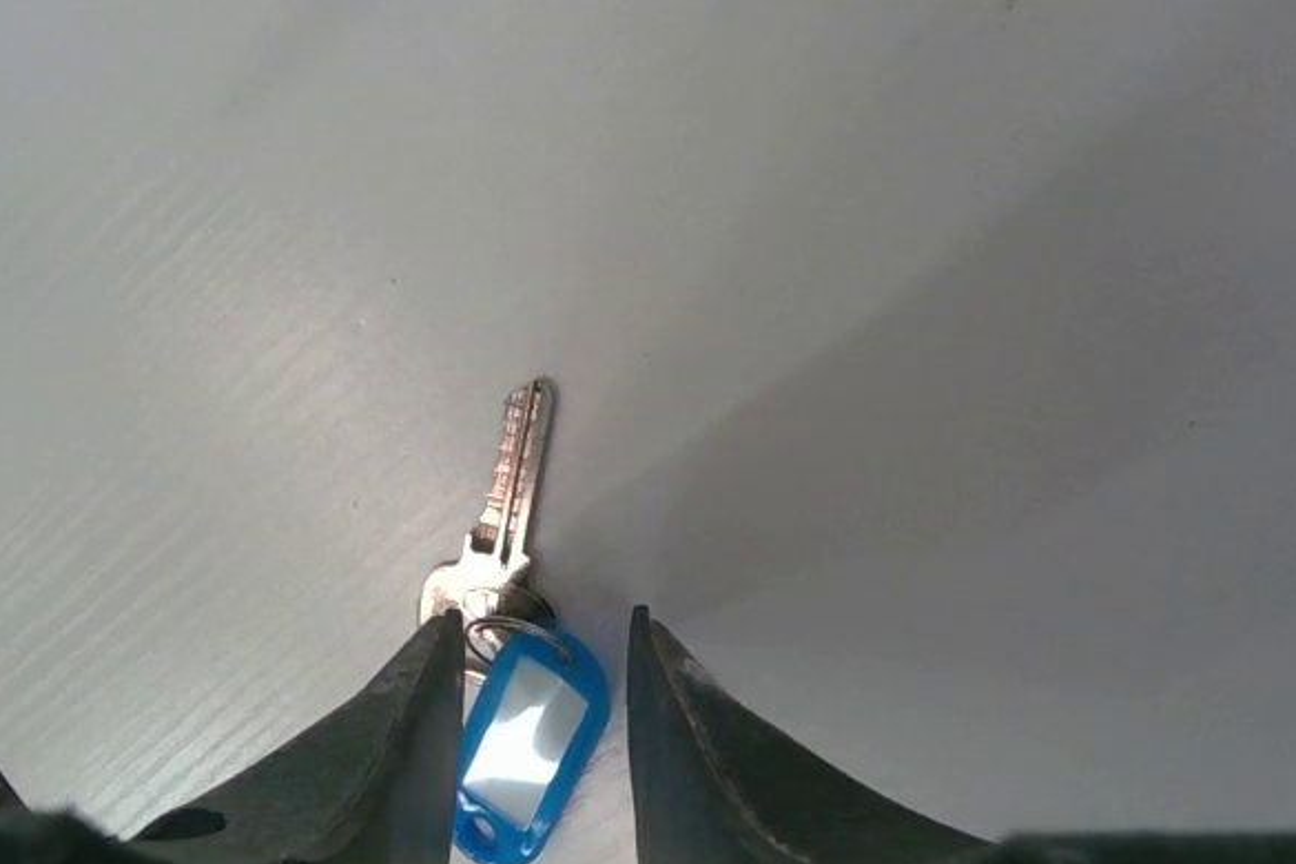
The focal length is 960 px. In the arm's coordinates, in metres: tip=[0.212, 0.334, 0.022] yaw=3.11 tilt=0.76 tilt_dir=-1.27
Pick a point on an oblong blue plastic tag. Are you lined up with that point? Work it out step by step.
Oblong blue plastic tag: pixel (541, 710)
Going straight down, the gripper lands at: (562, 618)
Error right in the picture ≈ -0.003 m
Error up in the picture ≈ -0.015 m
Picture right, in the arm's axes = (cos(yaw), sin(yaw)) = (cos(3.11), sin(3.11)) = (-1.000, 0.032)
Picture up, in the arm's axes = (-sin(yaw), cos(yaw)) = (-0.032, -1.000)
Move = error right · picture right + error up · picture up = -0.003 · (-1.000, 0.032) + (-0.015) · (-0.032, -1.000) = (0.003, 0.015) m
Goal = tip + move = (0.212, 0.334) + (0.003, 0.015) = (0.215, 0.349) m
Length of the move = √(0.003² + 0.015²) = 0.015 m
Lined up (within 0.02 m)? 0.015 < 0.02, so yes
